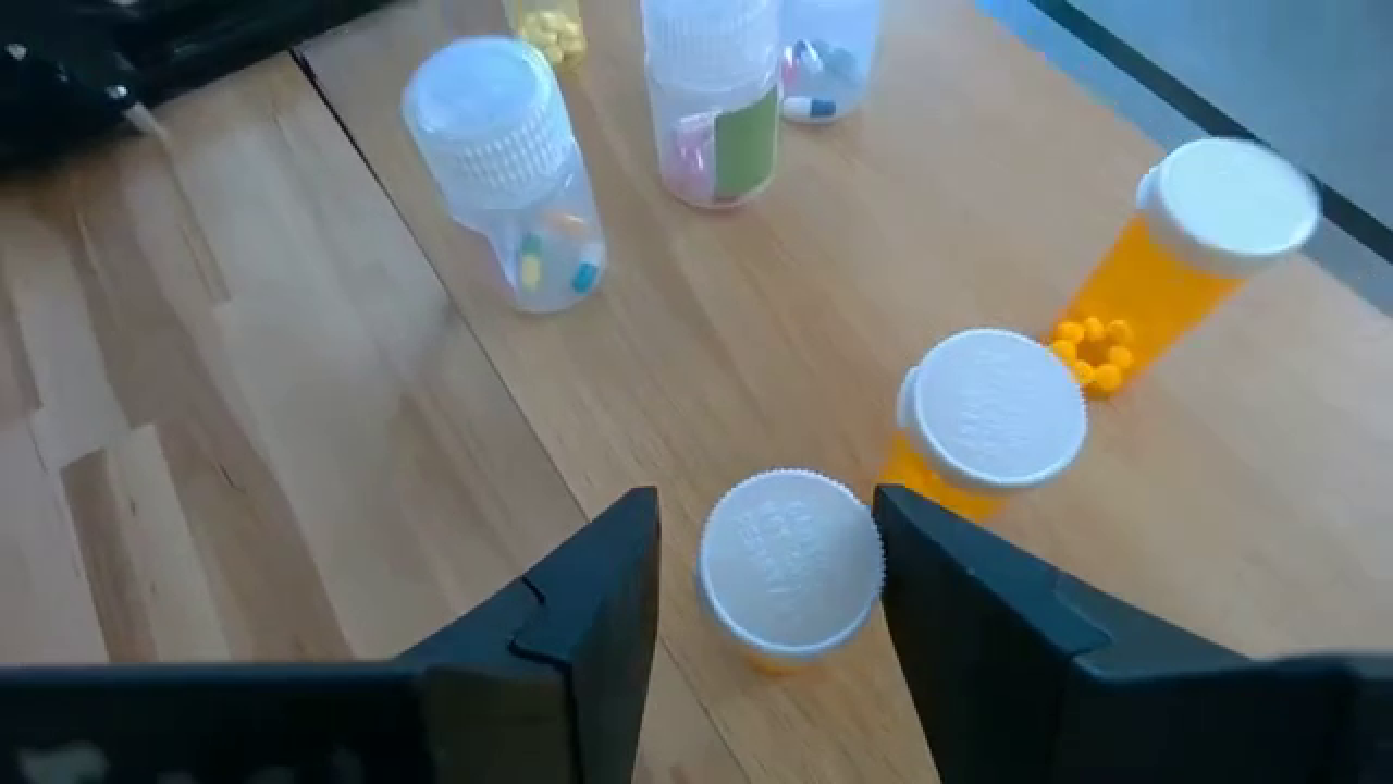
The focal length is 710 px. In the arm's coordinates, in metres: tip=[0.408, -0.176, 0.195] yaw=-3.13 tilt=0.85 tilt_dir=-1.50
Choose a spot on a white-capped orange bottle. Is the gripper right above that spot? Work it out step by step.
White-capped orange bottle: at (793, 560)
Where the gripper would land: (778, 510)
Gap right in the image ≈ 0.002 m
Gap up in the image ≈ -0.010 m
Image right, in the arm's axes = (cos(yaw), sin(yaw)) = (cos(-3.13), sin(-3.13)) = (-1.000, -0.012)
Image up, in the arm's axes = (-sin(yaw), cos(yaw)) = (0.012, -1.000)
Move = gap right · image right + gap up · image up = 0.002 · (-1.000, -0.012) + (-0.010) · (0.012, -1.000) = (-0.002, 0.010) m
Goal = tip + move = (0.408, -0.176) + (-0.002, 0.010) = (0.406, -0.166) m
Distance to move = √((-0.002)² + 0.010²) = 0.010 m
Lined up (within 0.02 m)? 0.010 < 0.02, so yes
